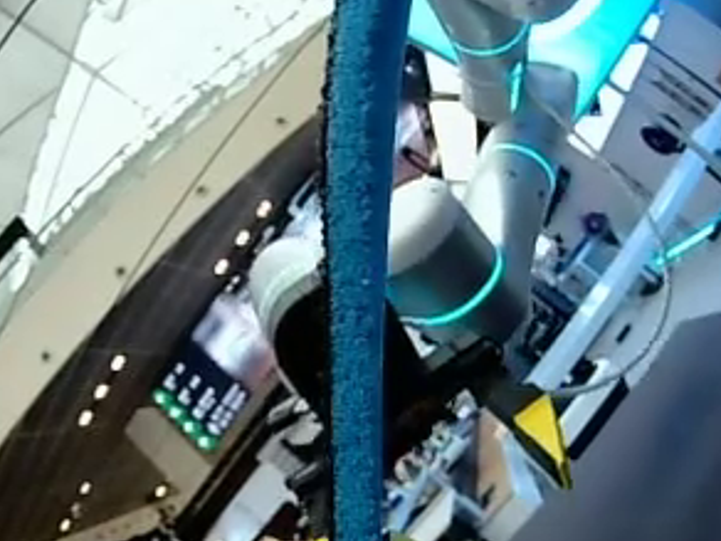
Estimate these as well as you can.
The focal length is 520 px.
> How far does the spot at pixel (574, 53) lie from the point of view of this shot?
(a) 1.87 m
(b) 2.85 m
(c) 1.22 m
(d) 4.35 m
(c)
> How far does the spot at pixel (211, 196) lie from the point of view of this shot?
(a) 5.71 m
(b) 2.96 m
(a)
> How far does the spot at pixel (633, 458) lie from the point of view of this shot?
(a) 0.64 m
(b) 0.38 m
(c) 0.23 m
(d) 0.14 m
(a)
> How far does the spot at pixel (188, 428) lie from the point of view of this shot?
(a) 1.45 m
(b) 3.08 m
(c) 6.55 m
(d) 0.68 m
(c)
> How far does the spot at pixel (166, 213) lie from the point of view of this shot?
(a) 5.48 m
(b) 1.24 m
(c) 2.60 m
(a)
